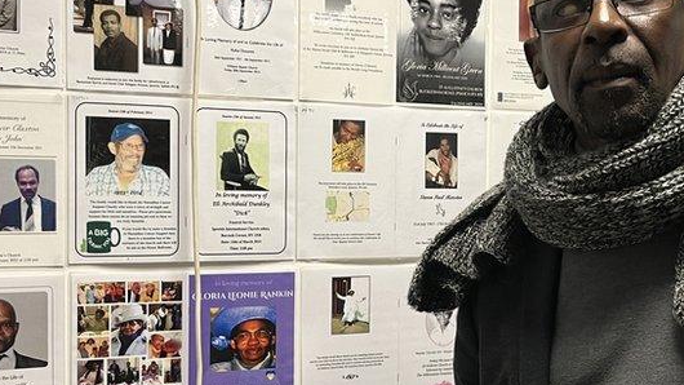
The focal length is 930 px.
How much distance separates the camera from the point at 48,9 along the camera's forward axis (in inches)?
53.1

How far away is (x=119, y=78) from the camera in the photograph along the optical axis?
54.3 inches

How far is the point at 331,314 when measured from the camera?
150cm

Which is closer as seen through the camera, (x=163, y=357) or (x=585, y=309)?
(x=585, y=309)

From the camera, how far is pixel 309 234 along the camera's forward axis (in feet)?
4.87

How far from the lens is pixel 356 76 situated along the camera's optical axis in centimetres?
152

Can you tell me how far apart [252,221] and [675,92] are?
2.32 feet

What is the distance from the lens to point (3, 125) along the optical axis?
1.32 m

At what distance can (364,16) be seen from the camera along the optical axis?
1.52 meters

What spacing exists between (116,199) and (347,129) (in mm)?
383

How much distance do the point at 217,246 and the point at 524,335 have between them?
1.81 feet

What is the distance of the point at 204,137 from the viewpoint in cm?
142

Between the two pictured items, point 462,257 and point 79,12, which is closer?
point 462,257

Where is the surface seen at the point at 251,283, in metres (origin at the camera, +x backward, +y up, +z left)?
(-1.45, -0.14, 0.14)

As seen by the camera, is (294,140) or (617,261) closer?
(617,261)

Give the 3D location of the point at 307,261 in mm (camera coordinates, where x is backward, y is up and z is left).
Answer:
(-1488, -111, 54)

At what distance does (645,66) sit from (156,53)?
73 cm

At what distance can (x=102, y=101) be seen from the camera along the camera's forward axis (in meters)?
1.37

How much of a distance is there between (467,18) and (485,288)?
2.04 feet

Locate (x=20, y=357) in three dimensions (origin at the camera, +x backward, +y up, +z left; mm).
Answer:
(-1330, -234, 457)

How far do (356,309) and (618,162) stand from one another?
0.67 m
